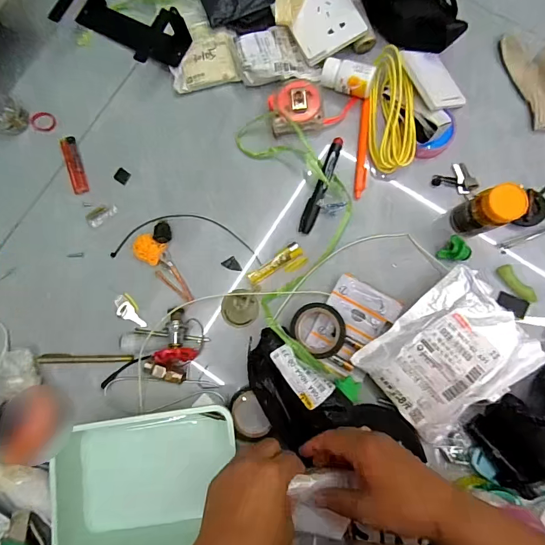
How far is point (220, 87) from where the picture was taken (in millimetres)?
513

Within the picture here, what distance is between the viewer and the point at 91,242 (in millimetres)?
502

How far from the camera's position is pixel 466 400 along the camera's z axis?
43.6cm

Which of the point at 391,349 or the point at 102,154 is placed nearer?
the point at 391,349

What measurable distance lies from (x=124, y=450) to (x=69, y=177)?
1.214 ft

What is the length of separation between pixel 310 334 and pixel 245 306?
3.53 inches

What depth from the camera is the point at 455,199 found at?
1.630 feet

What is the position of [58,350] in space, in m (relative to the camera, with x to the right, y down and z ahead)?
(-0.282, 0.102, 0.497)

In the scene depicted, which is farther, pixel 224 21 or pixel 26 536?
pixel 224 21

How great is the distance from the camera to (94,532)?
17.48 inches

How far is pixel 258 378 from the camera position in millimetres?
455

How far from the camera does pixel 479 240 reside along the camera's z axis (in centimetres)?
49.5

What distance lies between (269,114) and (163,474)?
499 mm

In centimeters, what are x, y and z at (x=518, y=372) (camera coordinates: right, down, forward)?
(27.8, 11.2, 44.3)

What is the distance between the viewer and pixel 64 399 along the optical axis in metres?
0.47

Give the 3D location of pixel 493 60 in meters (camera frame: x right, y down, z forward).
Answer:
(0.304, -0.291, 0.515)

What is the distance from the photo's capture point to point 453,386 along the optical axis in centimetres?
43.6

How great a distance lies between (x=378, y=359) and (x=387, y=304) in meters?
0.07

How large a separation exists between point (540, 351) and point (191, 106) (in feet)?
1.74

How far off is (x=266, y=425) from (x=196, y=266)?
0.21 metres
